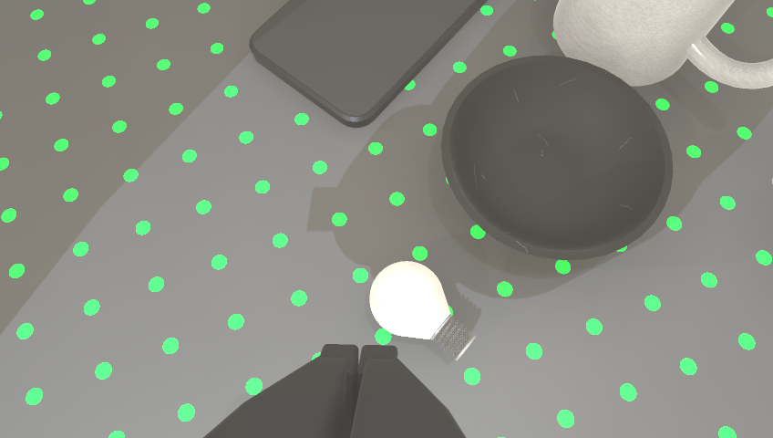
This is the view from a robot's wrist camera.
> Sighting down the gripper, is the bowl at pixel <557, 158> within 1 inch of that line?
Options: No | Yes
No
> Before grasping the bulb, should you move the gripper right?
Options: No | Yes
Yes
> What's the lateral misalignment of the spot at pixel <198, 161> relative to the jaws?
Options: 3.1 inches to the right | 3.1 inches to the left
3.1 inches to the left
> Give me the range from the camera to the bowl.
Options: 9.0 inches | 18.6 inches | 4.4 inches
9.0 inches
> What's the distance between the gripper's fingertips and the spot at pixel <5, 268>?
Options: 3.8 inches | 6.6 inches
6.6 inches
